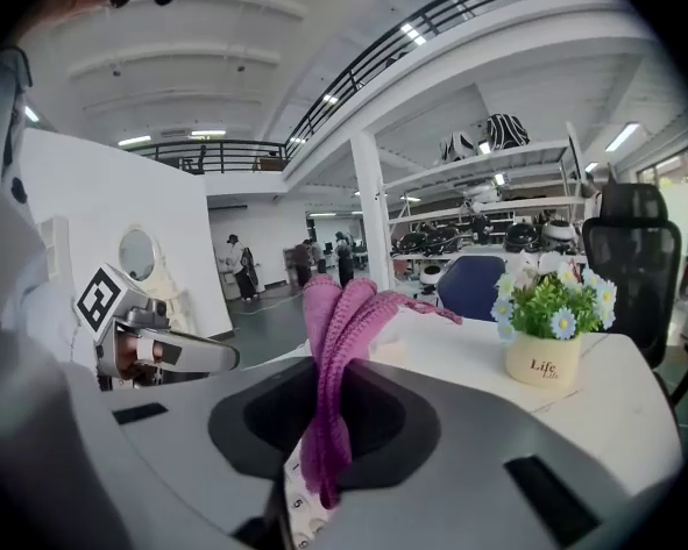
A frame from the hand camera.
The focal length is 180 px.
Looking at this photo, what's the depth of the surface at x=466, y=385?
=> About 0.22m.
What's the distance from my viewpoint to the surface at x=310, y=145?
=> It's roughly 2.50m from the lens.
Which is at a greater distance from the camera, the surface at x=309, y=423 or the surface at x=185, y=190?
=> The surface at x=185, y=190 is more distant.
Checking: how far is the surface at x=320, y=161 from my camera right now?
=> Its depth is about 2.54m.
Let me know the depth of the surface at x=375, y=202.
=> Depth: 1.99m.
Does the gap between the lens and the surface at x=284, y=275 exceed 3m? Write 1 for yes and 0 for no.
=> 1
